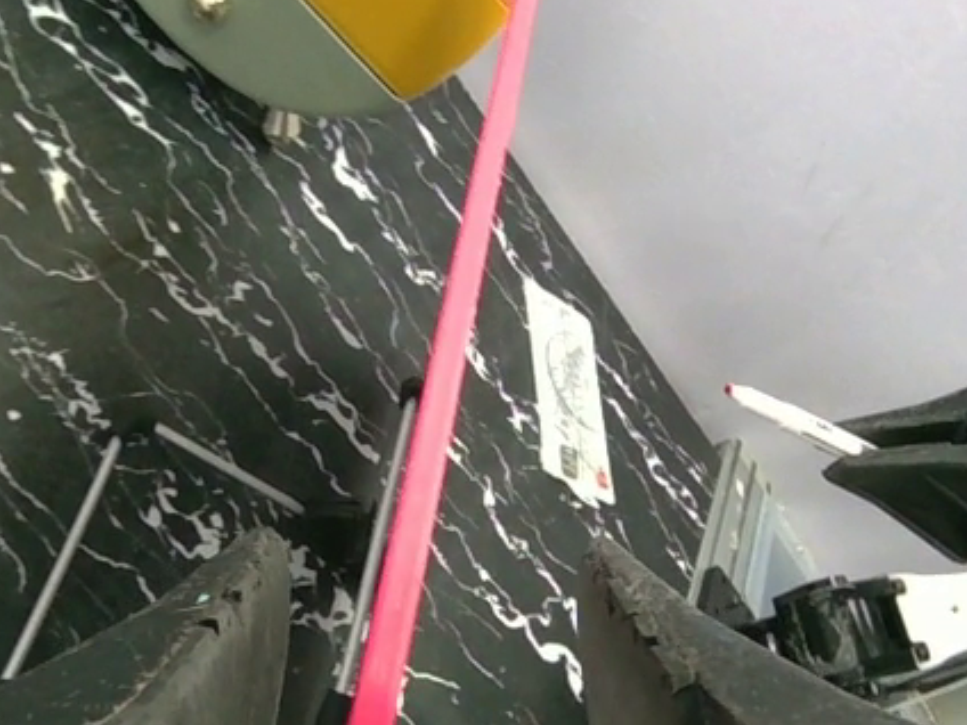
**Sweeping a vertical line from the image's left edge toward its right, would it reach the thin metal rod at (94, 493) before the white marker at (813, 429)?**
yes

**In a mirror-image copy of this picture, where would the white marker at (813, 429) be relative to the thin metal rod at (94, 493): left or right?**
left

